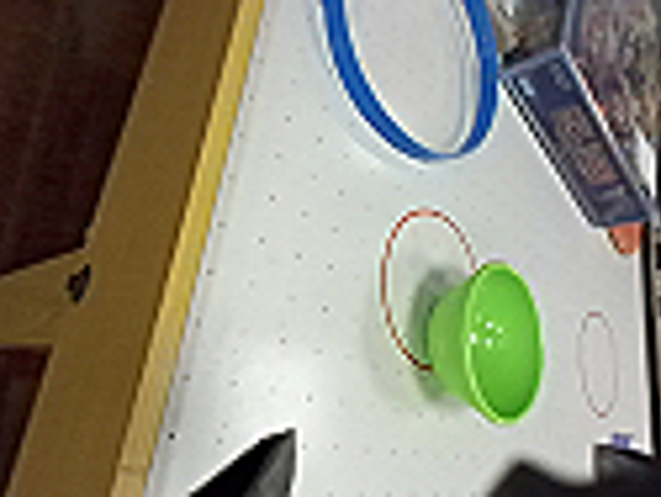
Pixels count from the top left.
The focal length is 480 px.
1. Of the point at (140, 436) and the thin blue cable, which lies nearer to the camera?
I can't spot any thin blue cable.
